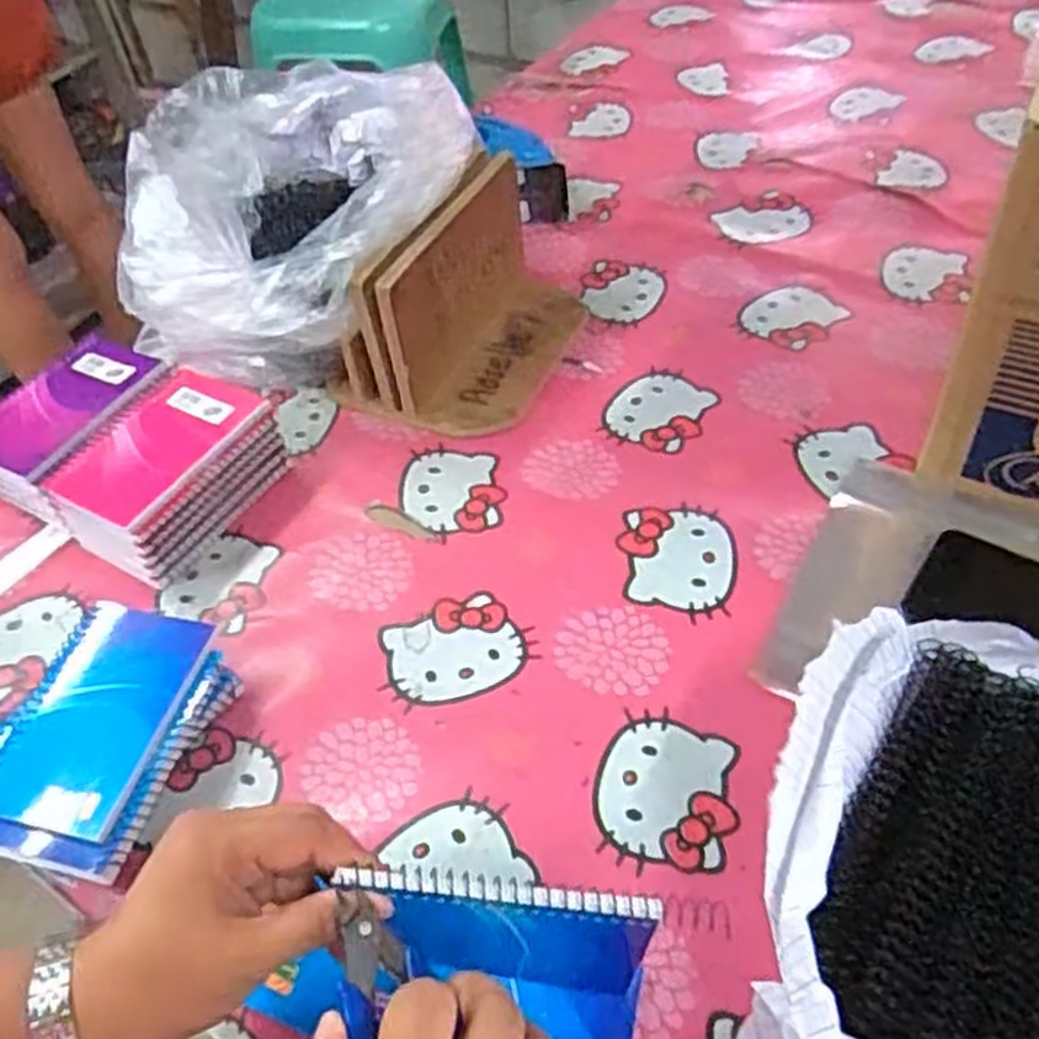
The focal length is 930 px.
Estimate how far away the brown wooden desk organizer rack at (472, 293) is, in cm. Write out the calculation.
Opposite edges: (519, 199), (329, 391)
Actual size ≈ 20.4 cm
Size in pixels = √((519 − 329)² + (391 − 199)²) = 270 px
Depth = focal length × actual size / size in pixels = 930 × 20.4 / 270 = 70.3 cm
